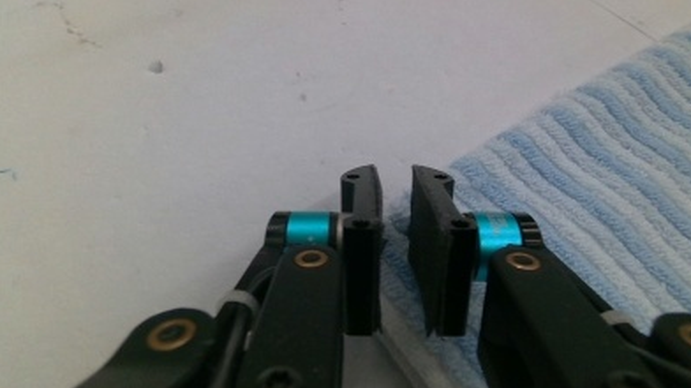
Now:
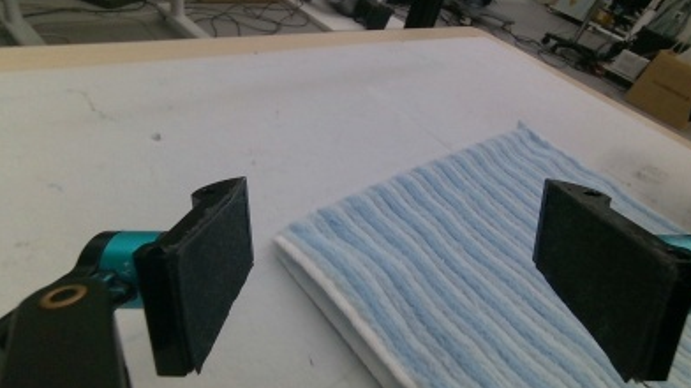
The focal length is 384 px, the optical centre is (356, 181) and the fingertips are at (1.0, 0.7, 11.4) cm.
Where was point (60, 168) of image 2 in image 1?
[19, 138]
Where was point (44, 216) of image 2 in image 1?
out of view
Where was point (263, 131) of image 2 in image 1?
[319, 38]
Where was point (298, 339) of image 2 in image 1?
out of view
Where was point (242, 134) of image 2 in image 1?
[286, 49]
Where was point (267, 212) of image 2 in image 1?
[325, 190]
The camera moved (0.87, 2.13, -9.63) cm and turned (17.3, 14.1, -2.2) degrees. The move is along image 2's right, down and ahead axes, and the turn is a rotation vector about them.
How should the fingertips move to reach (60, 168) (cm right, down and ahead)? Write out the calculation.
Match in image 1: (19, 138)
Lens distortion: small
With the camera's turn undone = (19, 138) rotated by (-17.3, -14.1, 2.2) degrees = (-203, 241)
Parallax in x = -203 − 60 = -263 px
Pixels from centre = -203 − 356 = -559 px
Depth = (focal length × move right − pixels from centre × move ahead) / parallax = (384 × 0.87 − (-559) × (-9.63)) / (-263) = (334.08 − 5383.17) / (-263) = -5049.09 / (-263) = 19.2 cm
Right of the camera ≈ -15.0 cm
Down from the camera ≈ -0.7 cm
Offset = (right, down, depth) − fingertips = (-15.0, -0.7, 19.2) − (1.0, 0.7, 11.4) = (-16.0, -1.4, 7.8) cm
Between the fingers? no
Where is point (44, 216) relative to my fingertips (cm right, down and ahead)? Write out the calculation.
Match in image 1: out of view, so can't triangulate
Depth ≈ 17.0 cm
Right of the camera ≈ -14.0 cm
Down from the camera ≈ 1.5 cm
Offset = (right, down, depth) − fingertips = (-14.0, 1.5, 17.0) − (1.0, 0.7, 11.4) = (-15.0, 0.8, 5.6) cm
Between the fingers? no
